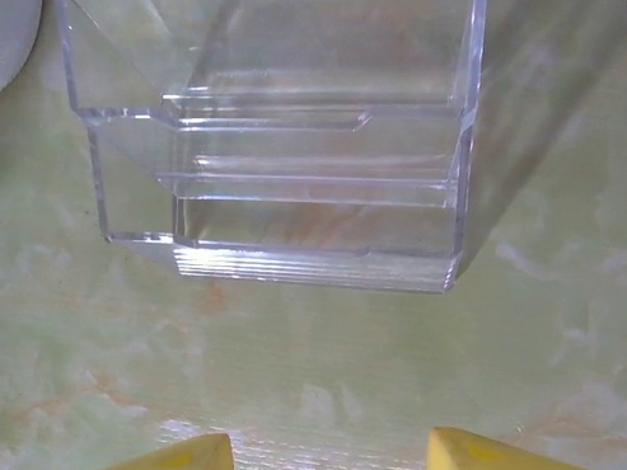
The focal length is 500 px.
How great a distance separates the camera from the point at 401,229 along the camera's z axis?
0.560 ft

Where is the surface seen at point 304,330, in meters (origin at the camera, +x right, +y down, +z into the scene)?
(-0.003, 0.036, 0.182)

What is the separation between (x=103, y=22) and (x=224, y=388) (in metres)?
0.148

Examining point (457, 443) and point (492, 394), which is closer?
point (457, 443)

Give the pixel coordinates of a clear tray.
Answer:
(280, 146)

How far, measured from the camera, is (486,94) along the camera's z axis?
0.163 meters

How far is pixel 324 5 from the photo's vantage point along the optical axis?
0.173m

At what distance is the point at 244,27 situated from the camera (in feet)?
0.590

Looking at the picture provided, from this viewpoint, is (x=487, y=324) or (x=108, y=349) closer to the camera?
(x=487, y=324)

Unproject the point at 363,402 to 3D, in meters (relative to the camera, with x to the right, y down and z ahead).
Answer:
(0.018, 0.062, 0.179)

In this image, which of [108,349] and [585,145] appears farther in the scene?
[108,349]

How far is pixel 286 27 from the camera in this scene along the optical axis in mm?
176

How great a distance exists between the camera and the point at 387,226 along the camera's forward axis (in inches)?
6.76

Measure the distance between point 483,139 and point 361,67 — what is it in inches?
1.88

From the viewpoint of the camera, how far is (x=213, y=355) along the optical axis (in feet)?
0.628

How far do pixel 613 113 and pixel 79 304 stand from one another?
0.682ft

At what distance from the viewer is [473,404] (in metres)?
0.170

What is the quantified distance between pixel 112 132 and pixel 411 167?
0.115 metres
